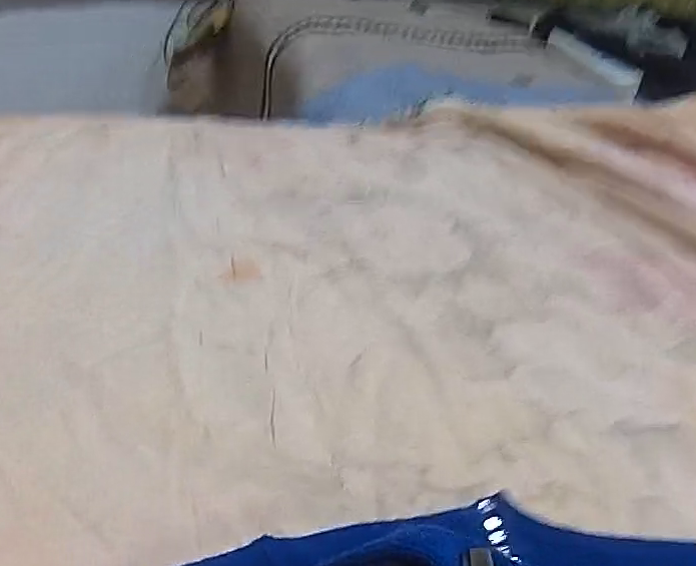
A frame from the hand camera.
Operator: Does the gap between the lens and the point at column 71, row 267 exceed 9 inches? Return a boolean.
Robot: true
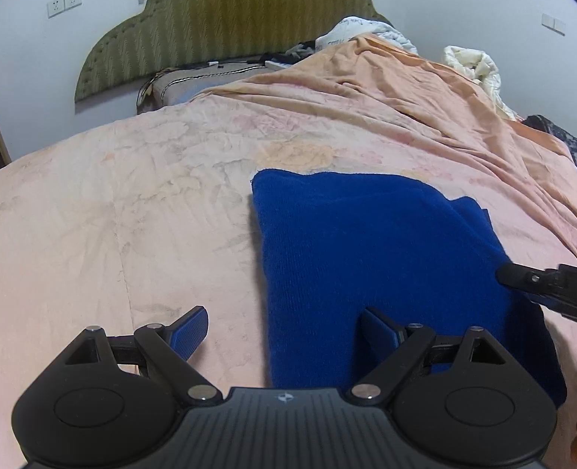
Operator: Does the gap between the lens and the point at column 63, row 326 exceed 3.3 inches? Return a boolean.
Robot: true
